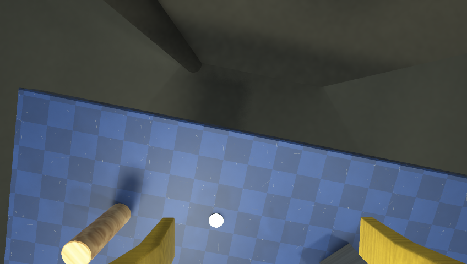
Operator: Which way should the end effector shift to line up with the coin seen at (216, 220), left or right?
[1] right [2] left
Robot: 2
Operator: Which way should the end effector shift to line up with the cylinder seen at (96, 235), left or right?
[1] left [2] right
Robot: 1
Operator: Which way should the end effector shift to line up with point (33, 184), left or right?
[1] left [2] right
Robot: 1
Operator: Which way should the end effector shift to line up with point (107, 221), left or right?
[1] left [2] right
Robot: 1
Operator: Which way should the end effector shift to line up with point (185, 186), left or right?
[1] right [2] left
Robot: 2
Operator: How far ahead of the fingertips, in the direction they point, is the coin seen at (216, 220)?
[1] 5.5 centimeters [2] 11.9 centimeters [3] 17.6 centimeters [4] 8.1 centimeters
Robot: 3
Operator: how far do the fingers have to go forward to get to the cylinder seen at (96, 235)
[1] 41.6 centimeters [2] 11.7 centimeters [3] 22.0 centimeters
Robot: 2
